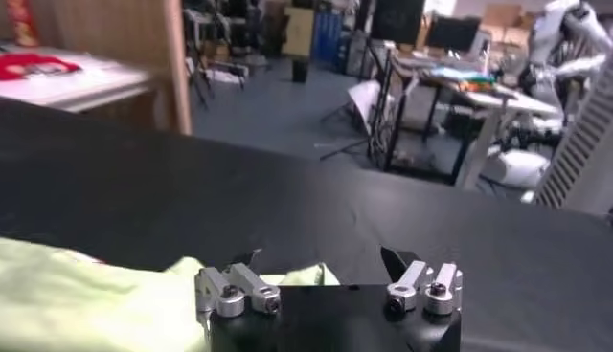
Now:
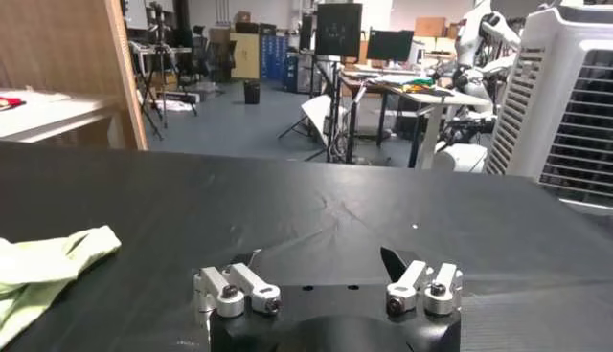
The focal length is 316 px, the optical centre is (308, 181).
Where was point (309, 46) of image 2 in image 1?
[364, 28]
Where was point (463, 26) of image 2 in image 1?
[541, 18]
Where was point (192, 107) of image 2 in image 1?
[239, 80]
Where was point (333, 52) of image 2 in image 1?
[389, 37]
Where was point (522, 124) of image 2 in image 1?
[598, 145]
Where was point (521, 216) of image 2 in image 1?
[587, 271]
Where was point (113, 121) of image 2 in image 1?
[159, 92]
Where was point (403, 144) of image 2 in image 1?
[451, 142]
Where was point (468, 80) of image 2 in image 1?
[537, 81]
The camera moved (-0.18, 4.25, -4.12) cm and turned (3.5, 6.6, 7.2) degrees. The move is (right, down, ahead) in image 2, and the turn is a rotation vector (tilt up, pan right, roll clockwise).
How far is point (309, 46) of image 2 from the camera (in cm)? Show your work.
Match in image 1: (364, 28)
Lens distortion: small
Without the rotation = (364, 28) rotated by (-3.5, -6.6, -7.2) degrees = (309, 49)
Shift in y = 49 - 46 = 3 px, too small to triangulate
Depth by eye ≈ 289.4 cm
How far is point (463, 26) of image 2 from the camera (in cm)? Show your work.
Match in image 1: (541, 18)
Lens distortion: small
Without the rotation = (541, 18) rotated by (-3.5, -6.6, -7.2) degrees = (465, 29)
Shift in y = 29 - 26 = 3 px, too small to triangulate
Depth by eye ≈ 238.8 cm
